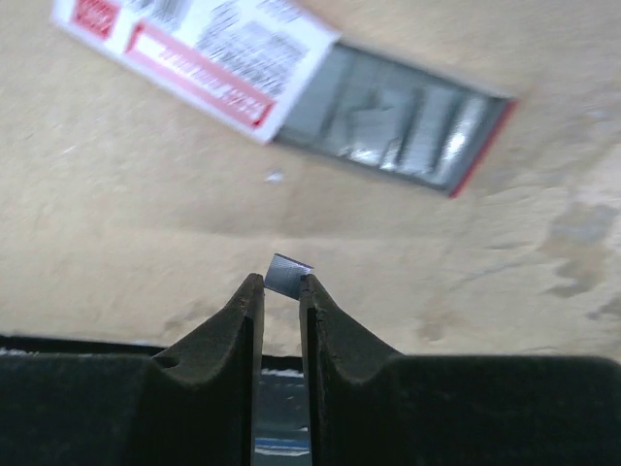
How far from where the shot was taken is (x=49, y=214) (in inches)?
6.26

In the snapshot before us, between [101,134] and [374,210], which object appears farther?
[374,210]

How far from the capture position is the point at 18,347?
0.649 ft

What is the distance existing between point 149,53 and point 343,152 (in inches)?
2.55

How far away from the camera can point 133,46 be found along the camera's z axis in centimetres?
11.3

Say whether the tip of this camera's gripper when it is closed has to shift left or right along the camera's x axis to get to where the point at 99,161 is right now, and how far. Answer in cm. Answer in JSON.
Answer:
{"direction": "left", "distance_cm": 6.6}

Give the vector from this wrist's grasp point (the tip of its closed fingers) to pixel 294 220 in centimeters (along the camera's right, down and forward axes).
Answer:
(0.4, -2.2, 1.6)

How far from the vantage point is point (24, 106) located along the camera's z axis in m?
0.136

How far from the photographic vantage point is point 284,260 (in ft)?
0.517

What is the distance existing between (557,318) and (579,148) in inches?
3.37

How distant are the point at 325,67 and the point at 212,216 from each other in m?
0.072

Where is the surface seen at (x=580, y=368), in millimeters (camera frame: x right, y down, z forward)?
(22, 11, 35)

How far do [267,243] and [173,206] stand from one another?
0.040 meters

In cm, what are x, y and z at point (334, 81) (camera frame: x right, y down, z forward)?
(0.7, -4.4, 12.3)

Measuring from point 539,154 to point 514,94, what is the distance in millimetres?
26

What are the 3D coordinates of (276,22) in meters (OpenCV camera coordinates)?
(-0.009, -0.056, 0.112)

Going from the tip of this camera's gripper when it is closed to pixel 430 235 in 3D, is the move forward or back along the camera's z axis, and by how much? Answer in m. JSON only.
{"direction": "forward", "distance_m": 0.021}

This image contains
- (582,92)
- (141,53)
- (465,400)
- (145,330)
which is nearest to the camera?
(465,400)

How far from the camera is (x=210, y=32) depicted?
112 mm

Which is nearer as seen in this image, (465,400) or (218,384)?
(465,400)

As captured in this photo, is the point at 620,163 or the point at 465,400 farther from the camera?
the point at 620,163

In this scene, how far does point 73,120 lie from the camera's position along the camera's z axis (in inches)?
5.48

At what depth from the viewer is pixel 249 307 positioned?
108 mm

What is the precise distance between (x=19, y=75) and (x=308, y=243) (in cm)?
11.5

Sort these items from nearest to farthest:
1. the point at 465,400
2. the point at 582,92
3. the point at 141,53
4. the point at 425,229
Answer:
the point at 465,400 → the point at 141,53 → the point at 582,92 → the point at 425,229

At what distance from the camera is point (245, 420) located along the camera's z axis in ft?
0.298

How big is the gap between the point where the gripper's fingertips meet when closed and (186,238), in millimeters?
46
